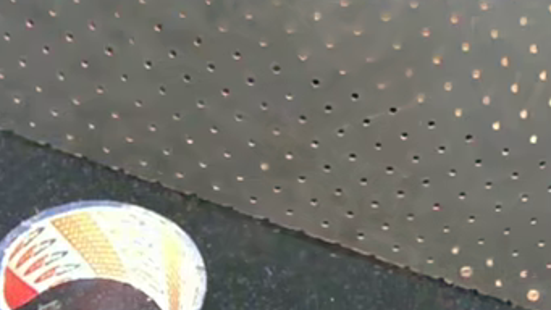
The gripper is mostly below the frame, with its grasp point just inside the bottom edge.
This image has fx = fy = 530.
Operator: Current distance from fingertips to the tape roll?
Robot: around 192 millimeters
